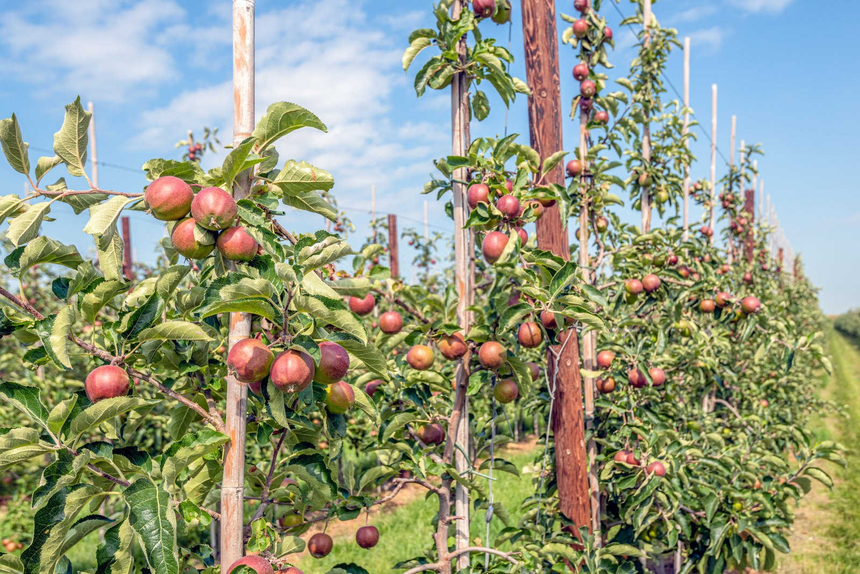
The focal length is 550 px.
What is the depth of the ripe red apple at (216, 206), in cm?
116.1
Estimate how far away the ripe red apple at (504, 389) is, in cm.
216.2
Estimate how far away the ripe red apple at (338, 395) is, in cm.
141.2
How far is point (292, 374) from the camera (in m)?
1.12
